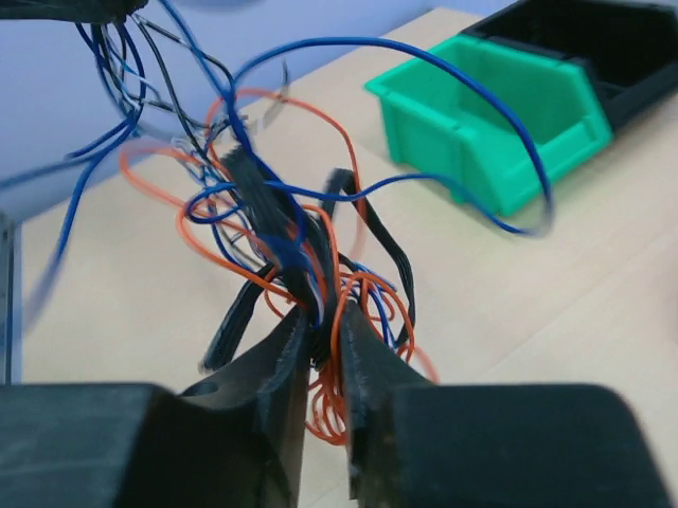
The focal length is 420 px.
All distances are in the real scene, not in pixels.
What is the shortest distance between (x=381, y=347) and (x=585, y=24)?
472 mm

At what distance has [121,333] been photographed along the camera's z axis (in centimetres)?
36.7

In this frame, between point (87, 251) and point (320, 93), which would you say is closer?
point (87, 251)

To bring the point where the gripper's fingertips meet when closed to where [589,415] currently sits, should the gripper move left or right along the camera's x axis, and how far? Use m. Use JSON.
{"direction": "right", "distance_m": 0.024}

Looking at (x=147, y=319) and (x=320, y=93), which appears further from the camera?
(x=320, y=93)

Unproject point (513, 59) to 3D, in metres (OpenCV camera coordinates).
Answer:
(0.152, -0.175, 0.367)

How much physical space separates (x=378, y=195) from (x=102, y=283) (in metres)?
0.291

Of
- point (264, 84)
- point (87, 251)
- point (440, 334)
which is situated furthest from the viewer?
point (264, 84)

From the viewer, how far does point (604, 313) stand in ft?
0.895

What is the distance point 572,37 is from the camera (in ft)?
1.423

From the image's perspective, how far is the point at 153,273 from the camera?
411mm

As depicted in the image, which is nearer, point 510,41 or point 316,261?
point 316,261

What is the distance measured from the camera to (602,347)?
0.849 ft

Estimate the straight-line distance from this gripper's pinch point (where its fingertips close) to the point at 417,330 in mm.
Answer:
165

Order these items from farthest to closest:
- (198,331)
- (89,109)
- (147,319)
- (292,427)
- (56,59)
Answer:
(89,109) → (56,59) → (147,319) → (198,331) → (292,427)

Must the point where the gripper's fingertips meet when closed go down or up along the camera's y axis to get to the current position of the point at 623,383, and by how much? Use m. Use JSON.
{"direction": "down", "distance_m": 0.055}

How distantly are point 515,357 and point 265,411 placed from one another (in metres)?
0.244

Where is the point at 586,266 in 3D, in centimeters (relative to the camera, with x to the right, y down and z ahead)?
(17.7, 0.7, 29.9)

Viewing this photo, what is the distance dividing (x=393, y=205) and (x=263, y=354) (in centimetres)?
31.0

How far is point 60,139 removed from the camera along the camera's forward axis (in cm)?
55.4

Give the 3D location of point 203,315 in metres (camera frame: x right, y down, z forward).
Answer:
(-0.118, 0.051, 0.358)

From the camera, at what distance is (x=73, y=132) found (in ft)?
1.832

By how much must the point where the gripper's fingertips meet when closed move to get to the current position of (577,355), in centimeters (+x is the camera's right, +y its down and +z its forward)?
(15.3, 4.2, 11.0)

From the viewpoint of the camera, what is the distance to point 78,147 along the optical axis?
0.571 m

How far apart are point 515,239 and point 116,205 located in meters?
0.455

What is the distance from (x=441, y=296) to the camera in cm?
31.2

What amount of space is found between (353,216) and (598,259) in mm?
201
